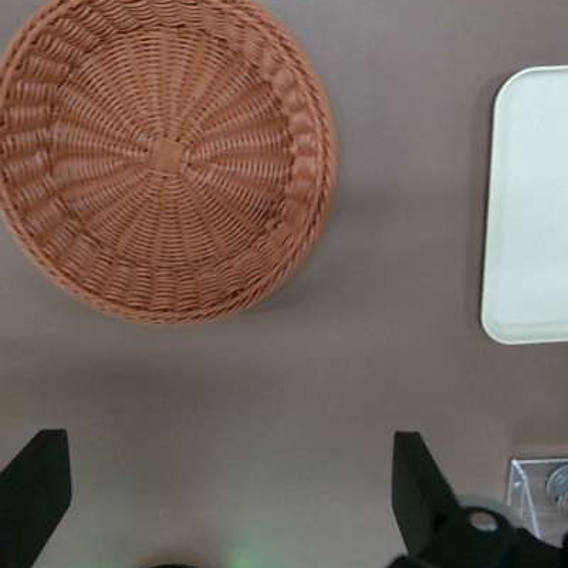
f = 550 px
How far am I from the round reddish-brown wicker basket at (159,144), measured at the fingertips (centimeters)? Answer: About 37.4 cm from the round reddish-brown wicker basket at (159,144).
